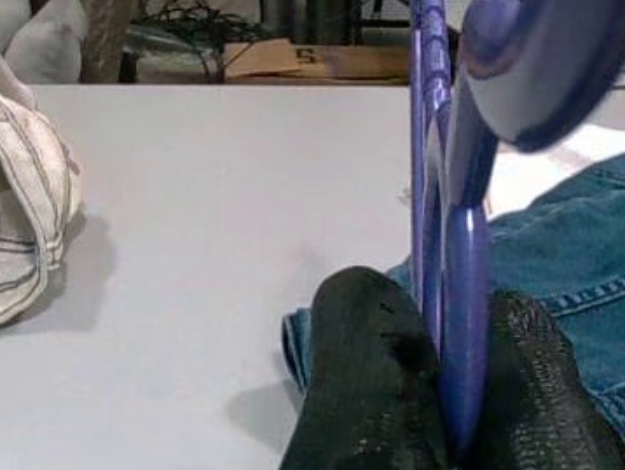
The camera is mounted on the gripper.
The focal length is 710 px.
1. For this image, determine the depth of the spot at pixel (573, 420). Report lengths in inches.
2.4in.
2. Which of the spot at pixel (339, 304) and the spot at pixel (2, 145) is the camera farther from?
The spot at pixel (2, 145).
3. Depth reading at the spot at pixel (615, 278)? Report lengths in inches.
11.5in.
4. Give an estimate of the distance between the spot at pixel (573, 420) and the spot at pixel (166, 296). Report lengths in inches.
12.6in.
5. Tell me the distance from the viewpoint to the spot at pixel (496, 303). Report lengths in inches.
3.1in.
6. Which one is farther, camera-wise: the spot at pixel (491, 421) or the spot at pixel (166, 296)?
The spot at pixel (166, 296).
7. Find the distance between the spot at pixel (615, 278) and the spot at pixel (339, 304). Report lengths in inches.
9.7in.
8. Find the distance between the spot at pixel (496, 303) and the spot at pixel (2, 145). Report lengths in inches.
12.5in.
